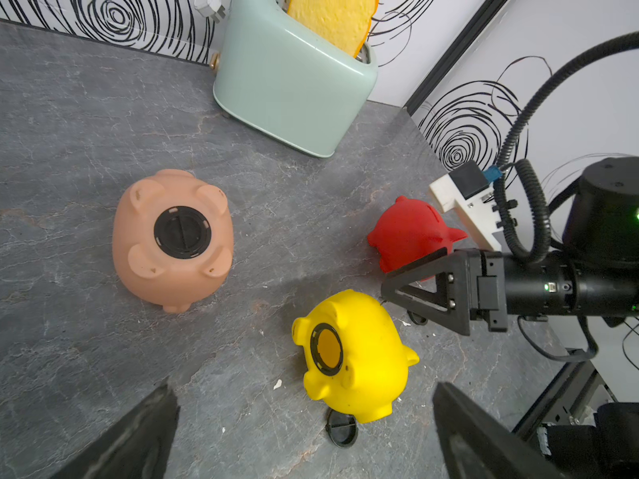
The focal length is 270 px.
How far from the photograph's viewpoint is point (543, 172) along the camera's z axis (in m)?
0.645

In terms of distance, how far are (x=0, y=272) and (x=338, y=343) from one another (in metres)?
0.304

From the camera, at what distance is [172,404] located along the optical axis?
89mm

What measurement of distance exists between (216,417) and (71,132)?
347 mm

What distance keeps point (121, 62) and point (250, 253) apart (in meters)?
0.346

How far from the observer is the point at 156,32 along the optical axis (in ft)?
1.487

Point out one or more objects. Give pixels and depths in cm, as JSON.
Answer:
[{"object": "pale pink piggy bank", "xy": [171, 238], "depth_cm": 21.2}, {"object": "red piggy bank", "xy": [408, 232], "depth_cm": 39.2}, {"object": "loose black cap", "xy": [342, 429], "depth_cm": 29.5}]

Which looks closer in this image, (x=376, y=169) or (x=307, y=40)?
(x=307, y=40)

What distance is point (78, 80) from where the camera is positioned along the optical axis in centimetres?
34.3

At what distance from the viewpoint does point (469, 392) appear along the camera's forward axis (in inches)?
16.23

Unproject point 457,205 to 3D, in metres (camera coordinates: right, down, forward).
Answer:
(0.132, -0.031, 0.268)

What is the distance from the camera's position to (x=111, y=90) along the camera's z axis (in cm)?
36.1

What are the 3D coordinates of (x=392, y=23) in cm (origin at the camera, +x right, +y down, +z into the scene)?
(16.3, -45.9, 62.5)

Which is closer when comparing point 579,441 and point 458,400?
point 458,400

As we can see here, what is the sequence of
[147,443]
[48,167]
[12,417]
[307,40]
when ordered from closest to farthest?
1. [147,443]
2. [12,417]
3. [48,167]
4. [307,40]

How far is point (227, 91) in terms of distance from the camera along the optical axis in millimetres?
405

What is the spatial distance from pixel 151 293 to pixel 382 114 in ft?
2.307

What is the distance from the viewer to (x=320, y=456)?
273 millimetres
